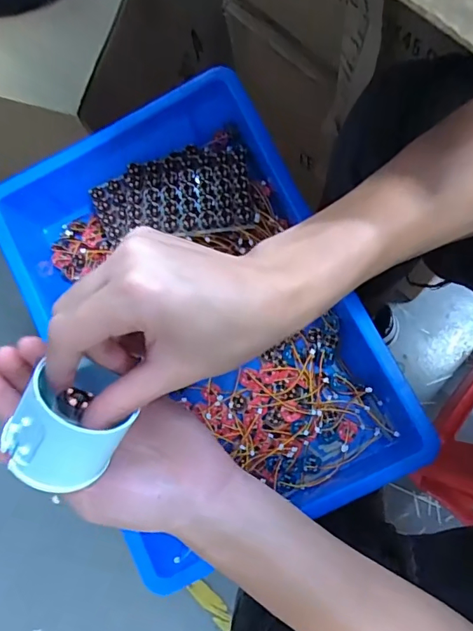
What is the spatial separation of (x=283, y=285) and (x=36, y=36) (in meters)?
0.602

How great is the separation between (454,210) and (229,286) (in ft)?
0.446

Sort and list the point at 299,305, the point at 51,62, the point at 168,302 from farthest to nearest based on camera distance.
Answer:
the point at 51,62
the point at 299,305
the point at 168,302

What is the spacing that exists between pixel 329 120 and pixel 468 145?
1.241 ft

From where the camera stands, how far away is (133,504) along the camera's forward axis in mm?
245

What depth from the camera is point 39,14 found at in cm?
65.9

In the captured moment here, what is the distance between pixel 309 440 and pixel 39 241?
0.384 metres

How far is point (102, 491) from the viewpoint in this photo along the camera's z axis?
0.797 ft

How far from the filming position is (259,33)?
23.33 inches

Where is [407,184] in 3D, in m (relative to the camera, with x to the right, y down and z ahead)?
(0.094, -0.071, 0.255)

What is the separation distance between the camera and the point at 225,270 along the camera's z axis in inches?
9.12

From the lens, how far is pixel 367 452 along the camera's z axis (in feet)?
1.520

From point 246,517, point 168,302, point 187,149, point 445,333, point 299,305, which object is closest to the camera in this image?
point 168,302

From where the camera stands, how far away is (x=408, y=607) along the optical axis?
26.3 cm

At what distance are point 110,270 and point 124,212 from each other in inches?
12.94

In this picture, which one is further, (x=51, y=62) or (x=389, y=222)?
(x=51, y=62)

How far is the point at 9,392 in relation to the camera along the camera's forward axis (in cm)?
25.3

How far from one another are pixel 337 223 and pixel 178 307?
10.3 centimetres

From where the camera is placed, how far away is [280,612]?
0.261m

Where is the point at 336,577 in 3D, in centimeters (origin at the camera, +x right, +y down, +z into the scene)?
(6.0, 15.7, 26.3)

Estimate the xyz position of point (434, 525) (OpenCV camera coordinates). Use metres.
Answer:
(0.383, 0.406, 0.846)

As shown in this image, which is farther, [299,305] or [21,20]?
[21,20]

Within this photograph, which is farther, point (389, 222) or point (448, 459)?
point (448, 459)
